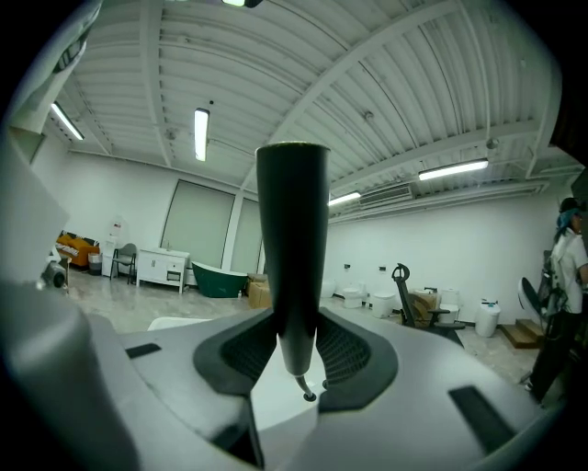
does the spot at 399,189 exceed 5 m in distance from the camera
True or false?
false
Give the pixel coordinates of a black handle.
295,240
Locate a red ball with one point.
No red ball in view, so I can't say.
